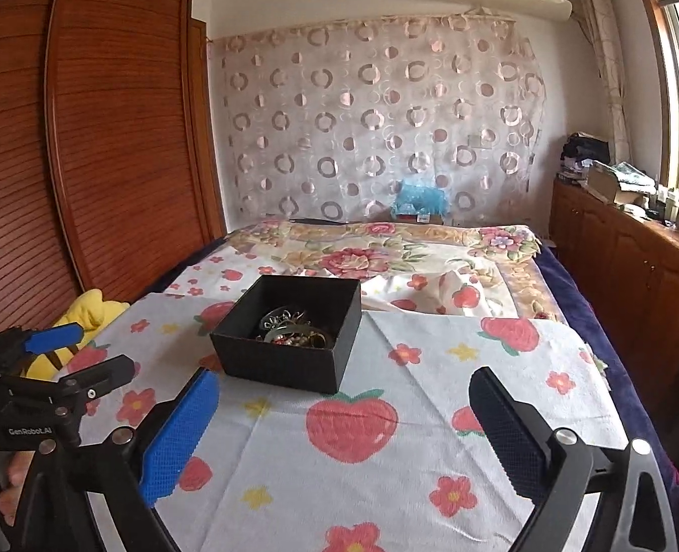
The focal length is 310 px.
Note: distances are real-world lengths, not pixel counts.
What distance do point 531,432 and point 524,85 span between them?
7.344 ft

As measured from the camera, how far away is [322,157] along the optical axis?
2040 millimetres

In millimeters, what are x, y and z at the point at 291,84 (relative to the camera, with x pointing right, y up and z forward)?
(-337, 1330, 1829)

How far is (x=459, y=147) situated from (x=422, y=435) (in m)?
2.01

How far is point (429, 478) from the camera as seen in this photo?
0.618ft

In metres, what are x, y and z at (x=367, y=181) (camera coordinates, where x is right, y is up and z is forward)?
(0.189, 0.653, 2.066)

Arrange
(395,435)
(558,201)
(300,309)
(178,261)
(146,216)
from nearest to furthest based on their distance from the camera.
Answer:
1. (395,435)
2. (300,309)
3. (146,216)
4. (178,261)
5. (558,201)

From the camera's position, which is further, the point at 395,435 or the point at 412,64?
the point at 412,64

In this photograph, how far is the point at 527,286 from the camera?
3.019 ft

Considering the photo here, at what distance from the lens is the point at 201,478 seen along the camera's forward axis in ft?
0.63

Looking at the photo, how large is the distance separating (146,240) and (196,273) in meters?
0.26

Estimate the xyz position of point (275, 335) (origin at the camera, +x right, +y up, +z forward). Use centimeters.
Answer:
(-6.8, -6.3, 31.9)

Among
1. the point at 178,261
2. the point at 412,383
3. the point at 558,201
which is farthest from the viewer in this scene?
the point at 558,201

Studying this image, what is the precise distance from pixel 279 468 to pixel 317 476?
0.104 ft

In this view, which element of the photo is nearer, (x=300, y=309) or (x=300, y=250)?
(x=300, y=309)

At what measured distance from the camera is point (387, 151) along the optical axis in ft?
6.40

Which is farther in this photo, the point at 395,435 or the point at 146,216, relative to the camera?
the point at 146,216

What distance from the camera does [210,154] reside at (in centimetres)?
211.2

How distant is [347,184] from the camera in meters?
2.10

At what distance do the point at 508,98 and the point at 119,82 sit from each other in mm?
2097

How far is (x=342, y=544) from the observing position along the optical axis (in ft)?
0.49

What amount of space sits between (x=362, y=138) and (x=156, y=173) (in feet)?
4.47

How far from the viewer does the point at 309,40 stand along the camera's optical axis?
5.440ft
